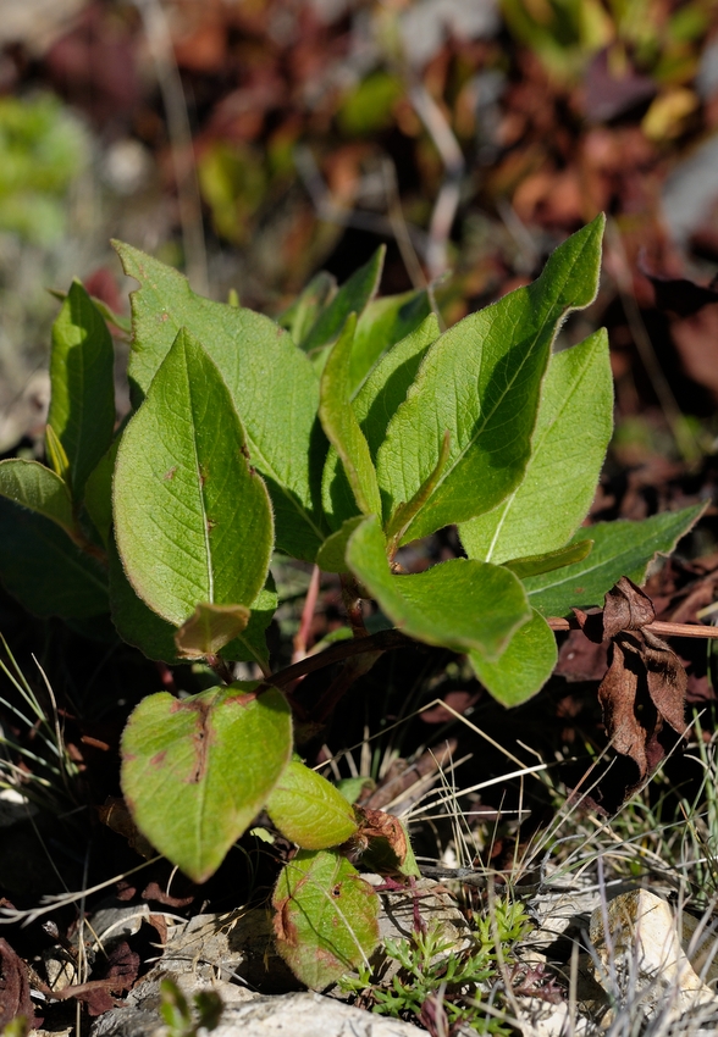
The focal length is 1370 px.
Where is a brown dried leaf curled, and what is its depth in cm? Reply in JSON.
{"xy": [642, 698], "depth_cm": 29.5}
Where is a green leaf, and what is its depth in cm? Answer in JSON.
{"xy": [484, 394], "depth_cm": 28.0}
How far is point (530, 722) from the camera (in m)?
0.330
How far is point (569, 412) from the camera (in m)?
0.306
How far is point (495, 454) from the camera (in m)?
0.277
